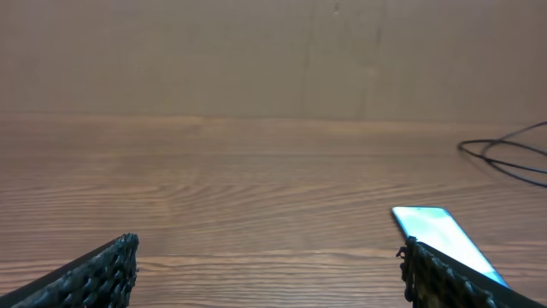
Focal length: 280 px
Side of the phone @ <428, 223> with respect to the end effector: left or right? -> right
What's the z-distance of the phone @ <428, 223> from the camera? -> 345 millimetres
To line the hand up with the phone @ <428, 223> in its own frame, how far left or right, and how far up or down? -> right by 194 millimetres, then down by 158 millimetres
